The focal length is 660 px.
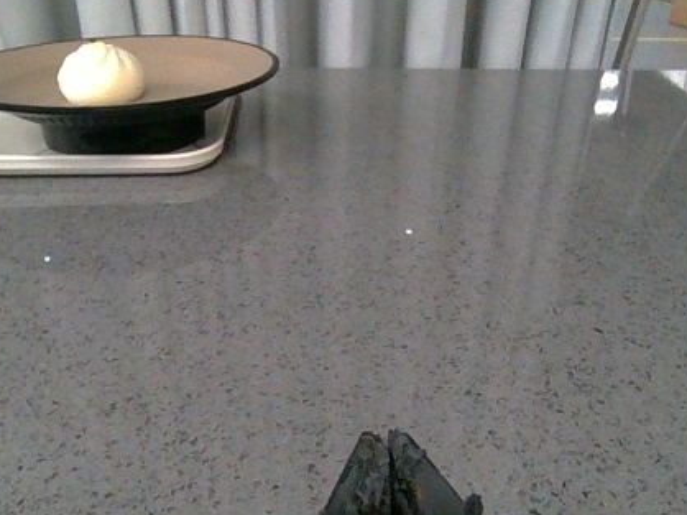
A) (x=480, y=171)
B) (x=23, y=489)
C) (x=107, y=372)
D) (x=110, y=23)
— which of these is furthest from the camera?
(x=110, y=23)

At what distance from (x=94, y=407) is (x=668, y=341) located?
0.734 ft

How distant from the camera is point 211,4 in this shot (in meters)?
0.66

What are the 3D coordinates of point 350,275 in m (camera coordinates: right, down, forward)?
(0.003, 0.009, 0.309)

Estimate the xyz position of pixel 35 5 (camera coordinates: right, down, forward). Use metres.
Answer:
(-0.310, -0.252, 0.659)

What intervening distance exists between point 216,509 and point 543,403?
0.12m

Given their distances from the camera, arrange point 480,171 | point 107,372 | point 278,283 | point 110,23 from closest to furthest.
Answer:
point 107,372, point 278,283, point 480,171, point 110,23

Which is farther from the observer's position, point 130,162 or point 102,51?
point 102,51

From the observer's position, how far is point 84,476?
0.630 feet

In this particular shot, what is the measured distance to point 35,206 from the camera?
1.199 ft

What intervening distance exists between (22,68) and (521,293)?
1.305ft

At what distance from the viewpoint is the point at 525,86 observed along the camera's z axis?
634 mm

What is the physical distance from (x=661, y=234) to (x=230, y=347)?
0.24m

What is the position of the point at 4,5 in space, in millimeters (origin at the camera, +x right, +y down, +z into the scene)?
(-333, -246, 641)

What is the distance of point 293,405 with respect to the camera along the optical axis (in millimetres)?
225

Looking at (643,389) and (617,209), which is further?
(617,209)

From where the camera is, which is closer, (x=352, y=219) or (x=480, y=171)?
(x=352, y=219)

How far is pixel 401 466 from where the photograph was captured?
0.283 ft

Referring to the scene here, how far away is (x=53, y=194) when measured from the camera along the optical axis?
380 mm

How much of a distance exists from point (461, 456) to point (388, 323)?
7.9cm

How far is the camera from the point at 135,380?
23.3 centimetres

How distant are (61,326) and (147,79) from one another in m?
0.31

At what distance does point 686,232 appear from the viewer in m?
0.36
